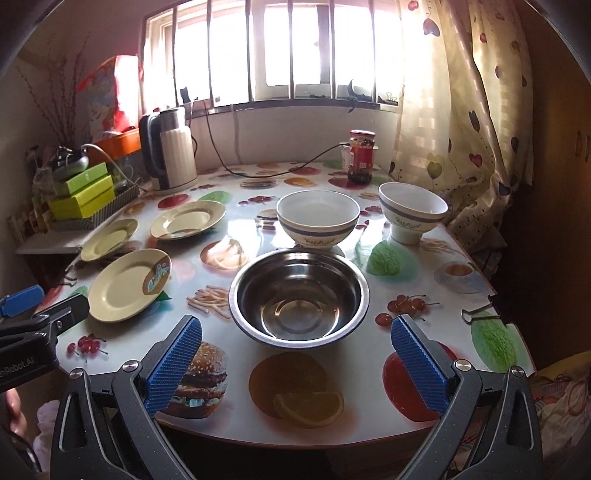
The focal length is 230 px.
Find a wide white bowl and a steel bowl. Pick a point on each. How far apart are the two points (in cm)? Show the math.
Wide white bowl: pixel (413, 211), depth ≈ 26.4 cm
Steel bowl: pixel (290, 299), depth ≈ 24.4 cm
Gap in the image plane ≈ 19.0 cm
Depth gap = 26.4 − 24.4 = 2.0 cm
Total distance = √(gap in the image plane² + depth gap²) = √(19.0² + 2.0²) = 19.1 cm
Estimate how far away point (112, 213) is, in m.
0.491
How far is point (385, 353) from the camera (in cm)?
18.4
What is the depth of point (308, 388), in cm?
16.2
